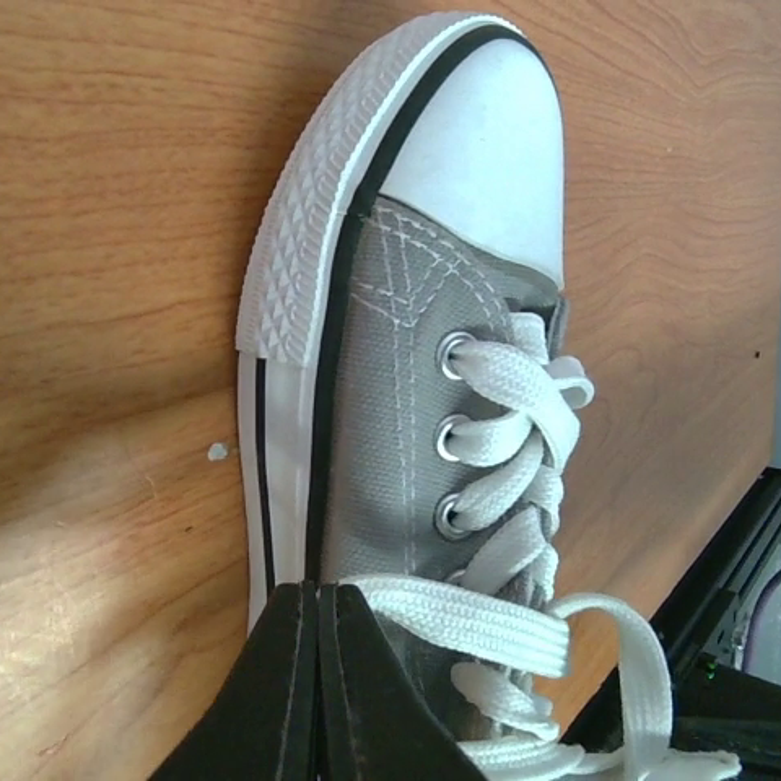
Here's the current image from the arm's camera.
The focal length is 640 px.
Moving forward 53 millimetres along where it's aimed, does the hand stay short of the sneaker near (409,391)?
no

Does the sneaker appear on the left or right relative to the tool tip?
right

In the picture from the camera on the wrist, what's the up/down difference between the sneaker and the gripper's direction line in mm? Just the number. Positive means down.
-23

